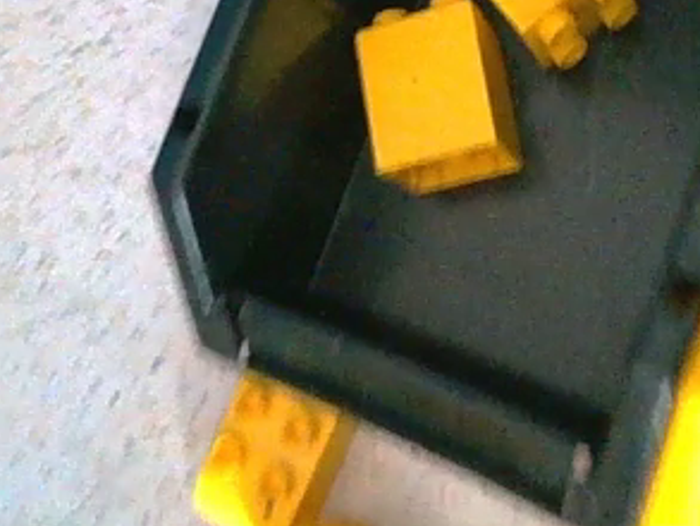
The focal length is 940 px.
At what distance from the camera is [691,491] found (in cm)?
17.7

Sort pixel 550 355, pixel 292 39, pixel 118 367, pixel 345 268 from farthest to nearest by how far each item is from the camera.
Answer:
pixel 118 367 > pixel 345 268 > pixel 550 355 > pixel 292 39

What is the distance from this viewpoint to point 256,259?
0.811 ft

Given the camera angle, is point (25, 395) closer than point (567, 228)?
No

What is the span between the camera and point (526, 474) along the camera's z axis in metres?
0.21

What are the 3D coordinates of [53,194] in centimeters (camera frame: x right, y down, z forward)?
(-10.2, -2.4, 32.2)

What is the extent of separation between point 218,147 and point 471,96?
6.4cm

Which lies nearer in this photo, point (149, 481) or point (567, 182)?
point (567, 182)

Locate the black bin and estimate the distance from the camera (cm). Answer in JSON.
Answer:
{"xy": [273, 101], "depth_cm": 22.9}

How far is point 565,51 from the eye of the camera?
0.24 meters

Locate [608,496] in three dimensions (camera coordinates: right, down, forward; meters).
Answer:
(0.054, 0.048, 0.196)

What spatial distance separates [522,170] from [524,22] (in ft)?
0.14

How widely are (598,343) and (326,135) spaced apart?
0.09m

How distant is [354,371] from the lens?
23.1cm

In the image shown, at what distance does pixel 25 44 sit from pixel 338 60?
0.480 feet

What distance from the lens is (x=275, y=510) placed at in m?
0.26

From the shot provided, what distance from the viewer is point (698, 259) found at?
16.3 centimetres

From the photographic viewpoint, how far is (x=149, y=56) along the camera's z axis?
0.31 m
